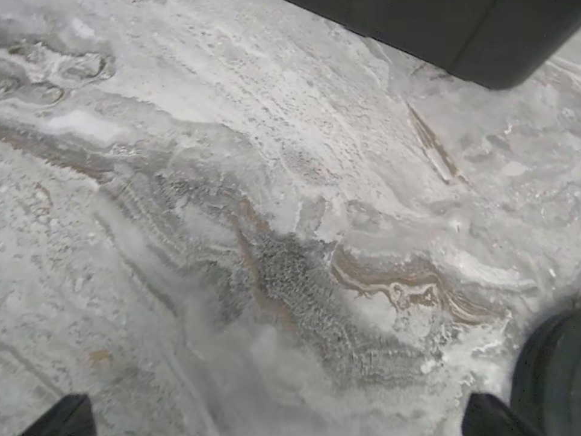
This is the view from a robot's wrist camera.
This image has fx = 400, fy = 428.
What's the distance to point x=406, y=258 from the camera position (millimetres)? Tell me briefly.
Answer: I'd say 203 millimeters.
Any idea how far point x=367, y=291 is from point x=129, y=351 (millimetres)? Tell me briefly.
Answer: approx 107 millimeters
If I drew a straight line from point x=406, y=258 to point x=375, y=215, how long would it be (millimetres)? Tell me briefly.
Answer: Close to 25 millimeters.
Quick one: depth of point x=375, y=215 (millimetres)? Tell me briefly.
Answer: Roughly 210 millimeters.
